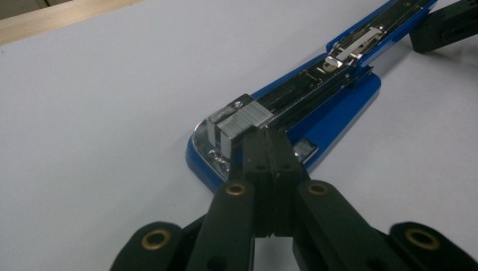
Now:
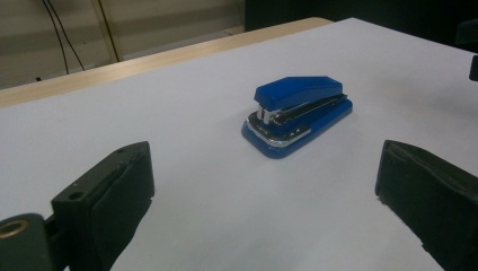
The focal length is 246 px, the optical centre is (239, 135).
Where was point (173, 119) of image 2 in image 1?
[57, 139]
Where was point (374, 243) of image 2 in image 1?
out of view
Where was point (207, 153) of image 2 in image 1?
[116, 219]
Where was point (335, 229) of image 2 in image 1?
out of view
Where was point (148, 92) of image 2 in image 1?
[19, 82]
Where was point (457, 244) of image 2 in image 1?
on the gripper
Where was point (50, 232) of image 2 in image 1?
on the gripper
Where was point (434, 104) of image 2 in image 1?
out of view
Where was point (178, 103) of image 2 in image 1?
[74, 102]
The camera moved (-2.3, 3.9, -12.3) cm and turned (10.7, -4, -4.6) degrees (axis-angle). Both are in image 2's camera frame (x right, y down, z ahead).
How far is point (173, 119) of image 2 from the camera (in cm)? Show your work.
Match in image 1: (57, 139)
Lens distortion: small
Without the rotation = (57, 139) rotated by (-10.7, 4, 4.6) degrees = (78, 171)
Shift in x = 78 - 173 = -95 px
Pixels from centre = 78 - 239 = -161 px
Depth = (focal length * move right - pixels from centre * move ahead) / shift = (246 * (-2.3) - (-161) * (-12.3)) / (-95) = (-565.8 - 1980.3) / (-95) = -2546.1 / (-95) = 26.8 cm
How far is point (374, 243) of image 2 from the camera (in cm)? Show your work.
Match in image 1: out of view, so can't triangulate
Estimated depth: about 17.1 cm
